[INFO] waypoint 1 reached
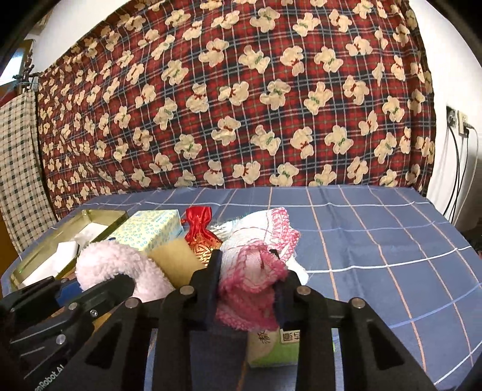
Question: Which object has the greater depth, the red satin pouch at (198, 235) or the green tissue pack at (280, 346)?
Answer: red satin pouch

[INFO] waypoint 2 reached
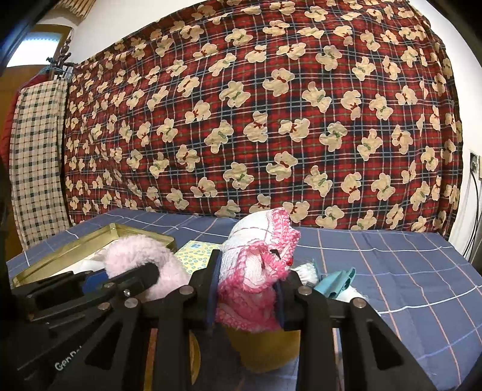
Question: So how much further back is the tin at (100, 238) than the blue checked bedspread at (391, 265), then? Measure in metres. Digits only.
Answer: 0.043

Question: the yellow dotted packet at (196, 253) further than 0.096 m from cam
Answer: yes

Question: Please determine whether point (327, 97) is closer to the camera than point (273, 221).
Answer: no

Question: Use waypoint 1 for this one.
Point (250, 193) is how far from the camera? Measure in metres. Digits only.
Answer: 0.443

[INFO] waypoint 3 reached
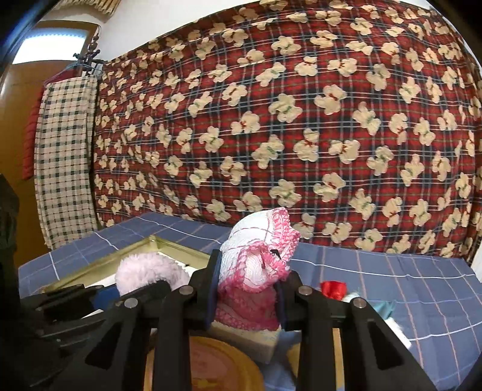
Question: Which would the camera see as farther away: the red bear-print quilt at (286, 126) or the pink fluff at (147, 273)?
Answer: red bear-print quilt

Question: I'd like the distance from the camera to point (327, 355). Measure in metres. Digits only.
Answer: 0.040

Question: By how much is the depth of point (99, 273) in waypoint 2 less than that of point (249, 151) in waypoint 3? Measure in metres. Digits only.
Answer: 0.331

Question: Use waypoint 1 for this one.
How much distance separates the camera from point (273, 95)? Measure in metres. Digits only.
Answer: 0.362

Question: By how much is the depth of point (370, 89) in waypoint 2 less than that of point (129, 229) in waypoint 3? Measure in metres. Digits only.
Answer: 0.186

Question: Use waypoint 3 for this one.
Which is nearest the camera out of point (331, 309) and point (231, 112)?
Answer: point (331, 309)

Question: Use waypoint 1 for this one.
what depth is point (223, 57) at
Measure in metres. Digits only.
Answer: 0.319

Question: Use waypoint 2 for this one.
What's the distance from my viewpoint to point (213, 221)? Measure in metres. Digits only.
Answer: 0.484

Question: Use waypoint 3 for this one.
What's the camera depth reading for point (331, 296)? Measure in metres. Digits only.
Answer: 0.187

